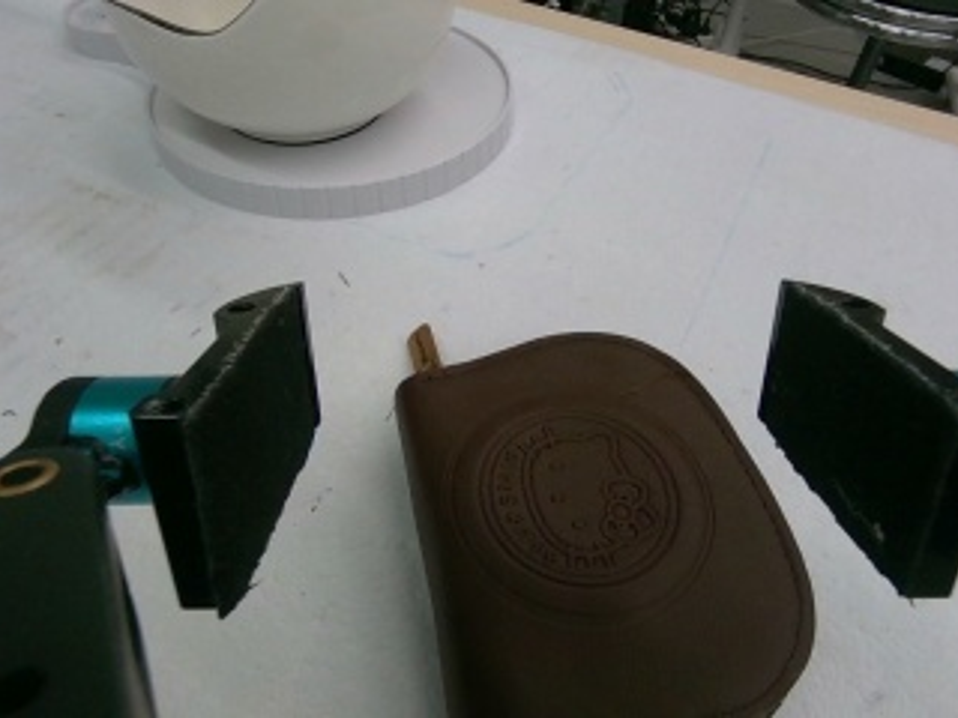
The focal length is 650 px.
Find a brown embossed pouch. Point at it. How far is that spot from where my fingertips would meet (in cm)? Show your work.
Where the fingertips would meet: pixel (538, 408), depth ≈ 11.2 cm
Brown embossed pouch: pixel (621, 599), depth ≈ 13.5 cm
Ahead = object depth - fingertip depth = 13.5 - 11.2 = 2.3 cm
Right of the fingertips ≈ 1.9 cm
Down from the fingertips ≈ 4.2 cm
Total distance = √(ahead² + right² + down²) = √(2.3² + 1.9² + 4.2²) = 5.2 cm
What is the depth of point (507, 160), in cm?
29.3
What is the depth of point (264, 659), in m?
0.151
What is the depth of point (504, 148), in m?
0.299
